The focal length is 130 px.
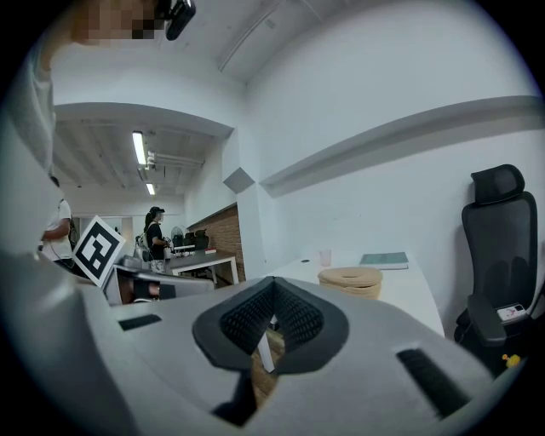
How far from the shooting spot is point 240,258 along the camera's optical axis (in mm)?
1923

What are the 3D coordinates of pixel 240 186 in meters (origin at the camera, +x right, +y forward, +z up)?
(-0.356, 1.367, 0.296)

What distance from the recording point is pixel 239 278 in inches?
77.84

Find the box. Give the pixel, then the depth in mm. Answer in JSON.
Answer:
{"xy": [351, 280], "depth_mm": 324}

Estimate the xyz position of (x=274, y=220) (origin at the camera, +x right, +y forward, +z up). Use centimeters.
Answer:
(1.5, 126.3, -6.1)

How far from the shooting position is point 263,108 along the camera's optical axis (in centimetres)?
114.7

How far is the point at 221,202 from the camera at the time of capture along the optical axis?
6.810 feet

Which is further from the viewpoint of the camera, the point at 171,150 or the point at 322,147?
the point at 171,150

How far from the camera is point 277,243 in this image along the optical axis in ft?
4.042

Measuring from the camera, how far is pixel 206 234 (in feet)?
10.731

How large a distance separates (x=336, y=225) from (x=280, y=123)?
0.955 meters

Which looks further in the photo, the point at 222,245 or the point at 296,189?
the point at 222,245

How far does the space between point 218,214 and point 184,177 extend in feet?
11.017

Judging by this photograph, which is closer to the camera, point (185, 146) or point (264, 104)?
point (264, 104)

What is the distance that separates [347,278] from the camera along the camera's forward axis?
336 mm

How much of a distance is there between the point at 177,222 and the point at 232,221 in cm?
529.5

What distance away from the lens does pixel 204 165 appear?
2962 millimetres

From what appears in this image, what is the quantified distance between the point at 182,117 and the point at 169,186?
212.66 inches
